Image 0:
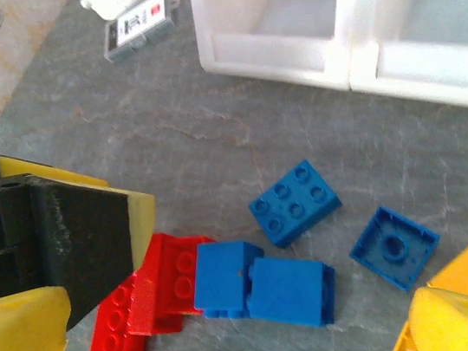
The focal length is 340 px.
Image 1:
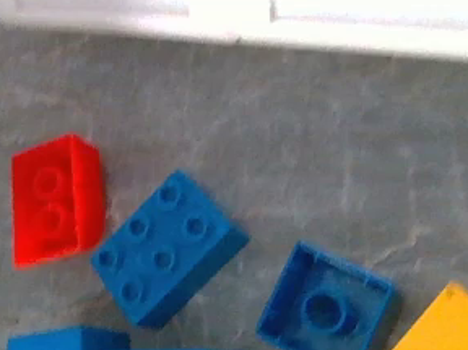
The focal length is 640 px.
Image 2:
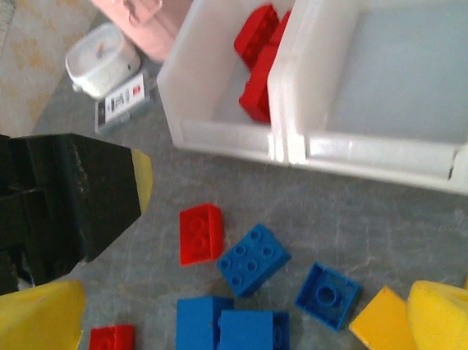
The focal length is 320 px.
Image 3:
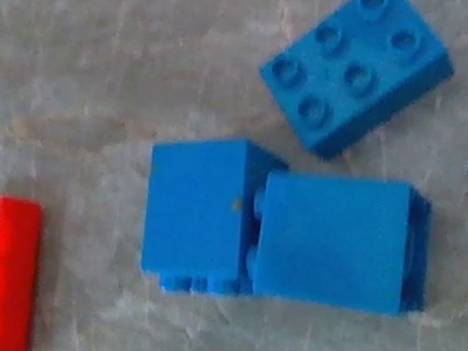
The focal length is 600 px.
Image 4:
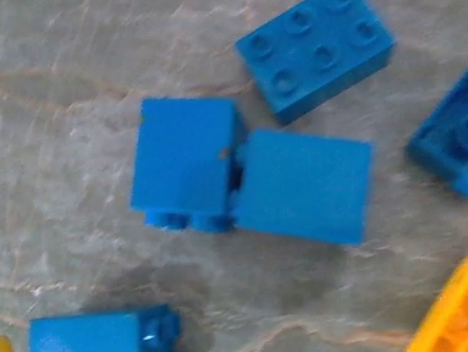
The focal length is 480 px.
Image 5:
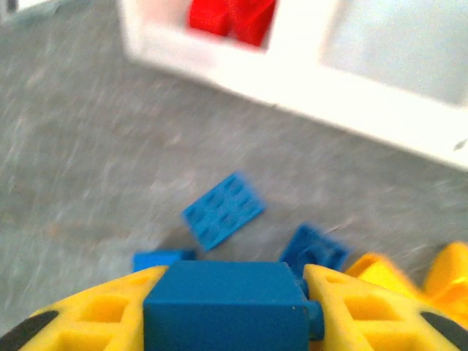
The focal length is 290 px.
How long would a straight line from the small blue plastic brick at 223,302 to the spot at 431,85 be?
Between the small blue plastic brick at 223,302 and the spot at 431,85, the distance is 21.1 centimetres.
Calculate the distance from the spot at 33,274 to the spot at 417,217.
The real-world distance between the spot at 33,274 and the spot at 417,217 is approximately 28.7 centimetres.
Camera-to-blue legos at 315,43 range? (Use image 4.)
The photo places the blue legos at 315,43 at a depth of 16.8 centimetres.
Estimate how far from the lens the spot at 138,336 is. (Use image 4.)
Along the camera's viewing axis, the spot at 138,336 is 14.9 centimetres out.
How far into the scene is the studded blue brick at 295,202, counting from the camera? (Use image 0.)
The distance from the camera to the studded blue brick at 295,202 is 20.0 centimetres.
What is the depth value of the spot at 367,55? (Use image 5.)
The spot at 367,55 lies at roughly 20.9 centimetres from the camera.
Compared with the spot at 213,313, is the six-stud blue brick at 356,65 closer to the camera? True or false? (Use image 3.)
true
